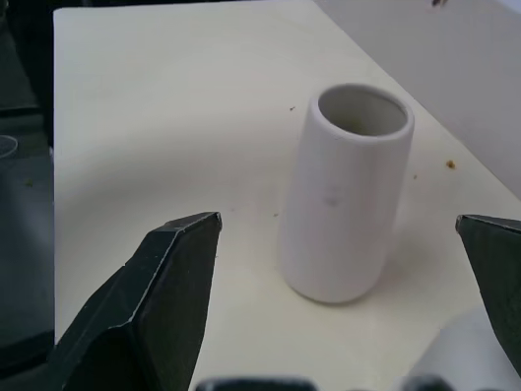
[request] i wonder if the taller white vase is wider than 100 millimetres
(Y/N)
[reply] N
